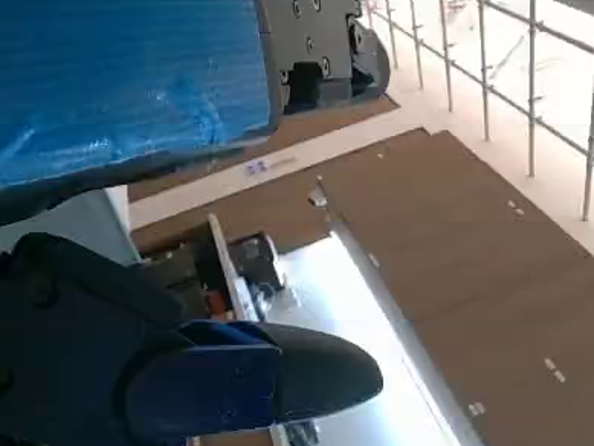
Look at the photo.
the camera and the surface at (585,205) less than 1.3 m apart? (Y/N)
N.
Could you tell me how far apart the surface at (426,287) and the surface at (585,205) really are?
Around 1129 mm.
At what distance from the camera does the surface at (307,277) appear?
Around 3317 mm.
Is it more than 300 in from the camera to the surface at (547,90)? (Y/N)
N.
